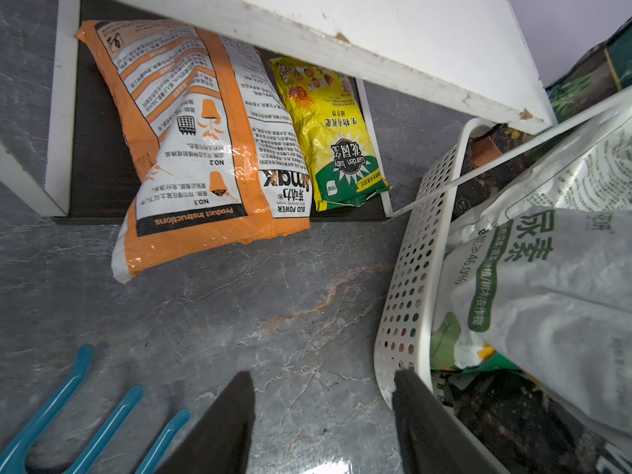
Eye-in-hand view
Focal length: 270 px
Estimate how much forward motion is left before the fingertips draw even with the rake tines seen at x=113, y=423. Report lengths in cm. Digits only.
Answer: 3.3
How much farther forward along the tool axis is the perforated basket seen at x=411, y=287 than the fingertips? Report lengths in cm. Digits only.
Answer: 13.0
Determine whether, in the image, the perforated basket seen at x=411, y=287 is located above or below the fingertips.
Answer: above
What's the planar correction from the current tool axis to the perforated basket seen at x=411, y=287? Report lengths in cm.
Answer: right by 8.1; down by 5.9
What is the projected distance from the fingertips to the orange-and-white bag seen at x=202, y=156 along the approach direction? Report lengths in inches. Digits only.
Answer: 4.0
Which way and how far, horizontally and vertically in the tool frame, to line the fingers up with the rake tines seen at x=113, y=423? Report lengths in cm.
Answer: left by 12.5; down by 7.9
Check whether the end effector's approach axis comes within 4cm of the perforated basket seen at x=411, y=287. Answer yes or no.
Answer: no
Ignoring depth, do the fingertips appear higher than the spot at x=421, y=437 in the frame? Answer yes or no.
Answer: yes
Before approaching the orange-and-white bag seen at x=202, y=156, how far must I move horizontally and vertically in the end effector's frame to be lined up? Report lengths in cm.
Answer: left by 7.2; up by 5.5
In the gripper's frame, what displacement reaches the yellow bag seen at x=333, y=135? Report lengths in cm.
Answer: right by 1.2; up by 5.0; forward by 21.4
